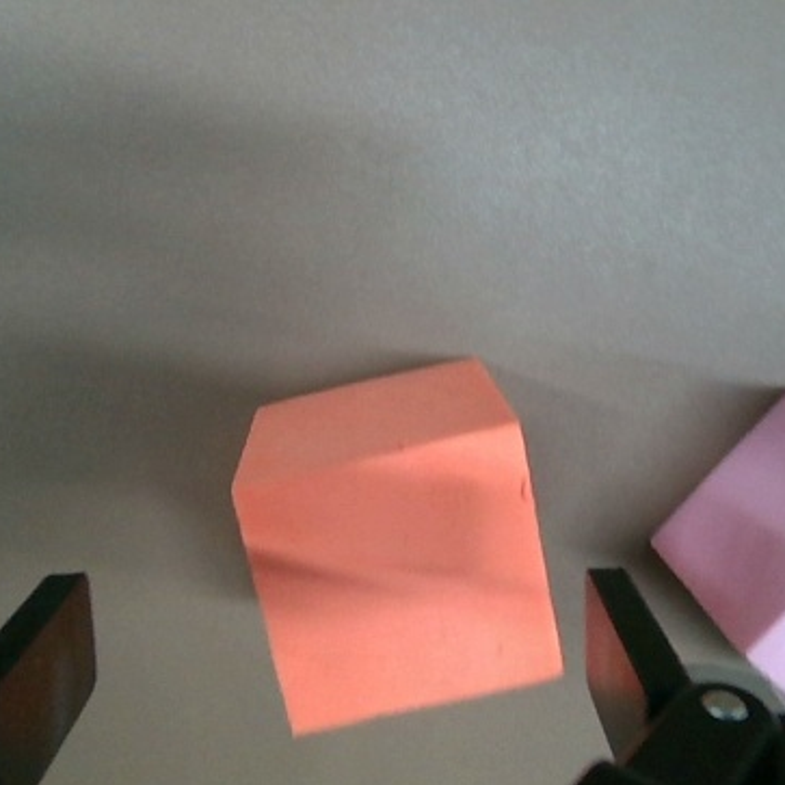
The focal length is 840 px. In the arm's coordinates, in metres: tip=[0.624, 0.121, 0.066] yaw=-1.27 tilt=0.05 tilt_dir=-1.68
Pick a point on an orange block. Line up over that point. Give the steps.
Orange block: pixel (383, 500)
Spot straight below the gripper: (341, 561)
Error right in the image: about 0.009 m
Error up in the image: about 0.013 m
Image right, in the arm's axes = (cos(yaw), sin(yaw)) = (cos(-1.27), sin(-1.27)) = (0.296, -0.955)
Image up, in the arm's axes = (-sin(yaw), cos(yaw)) = (0.955, 0.296)
Move = error right * image right + error up * image up = 0.009 * (0.296, -0.955) + 0.013 * (0.955, 0.296) = (0.015, -0.005) m
New position = tip + move = (0.624, 0.121) + (0.015, -0.005) = (0.639, 0.116) m
Length of the move = sqrt(0.015^2 + (-0.005)^2) = 0.016 m
Lined up to begin with (within 0.02 m)? 0.016 < 0.02, so yes
